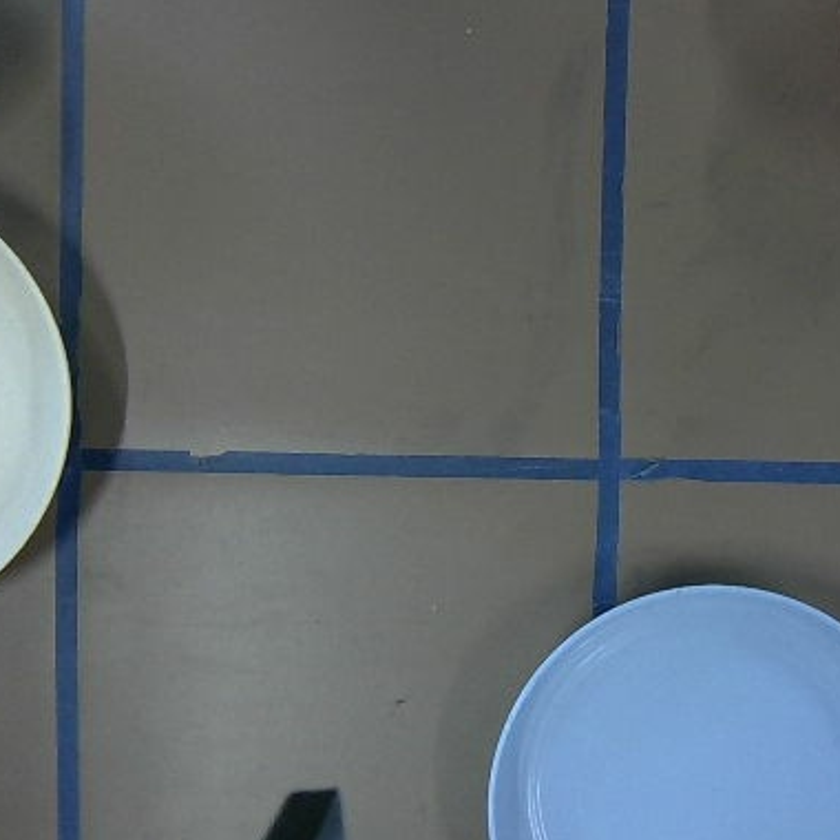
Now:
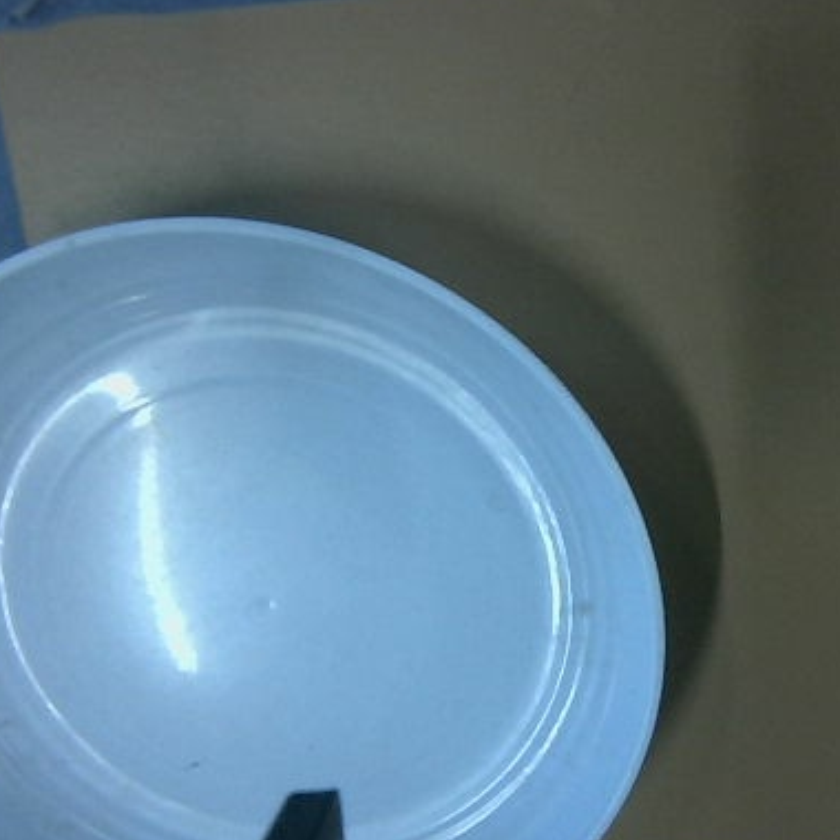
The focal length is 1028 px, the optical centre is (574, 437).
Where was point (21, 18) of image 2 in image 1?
[641, 476]
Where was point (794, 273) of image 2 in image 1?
out of view
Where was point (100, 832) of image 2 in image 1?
out of view
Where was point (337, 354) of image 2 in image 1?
[772, 654]
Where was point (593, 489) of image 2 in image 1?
out of view
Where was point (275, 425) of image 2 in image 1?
[728, 687]
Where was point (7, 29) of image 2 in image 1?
[632, 480]
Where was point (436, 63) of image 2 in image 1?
[837, 517]
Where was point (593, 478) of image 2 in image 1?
out of view
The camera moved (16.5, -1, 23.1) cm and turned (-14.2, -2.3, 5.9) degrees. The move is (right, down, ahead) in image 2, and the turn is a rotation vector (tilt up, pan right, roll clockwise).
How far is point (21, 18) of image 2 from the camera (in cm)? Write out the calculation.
Match in image 1: (641, 476)
Lens distortion: small
With the camera's turn undone = (641, 476) rotated by (14.2, 2.3, -5.9) degrees = (675, 209)
Parallax in x = 675 - 21 = 654 px
Pixels from centre = 675 - 574 = 101 px
Depth = (focal length * move right - pixels from centre * move ahead) / parallax = (1028 * 16.5 - 101 * 23.1) / 654 = (16962 - 2333.1) / 654 = 14628.9 / 654 = 22.4 cm
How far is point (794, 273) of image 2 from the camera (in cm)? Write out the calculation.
Match in image 1: out of view, so can't triangulate
Estimated depth ~ 23.7 cm
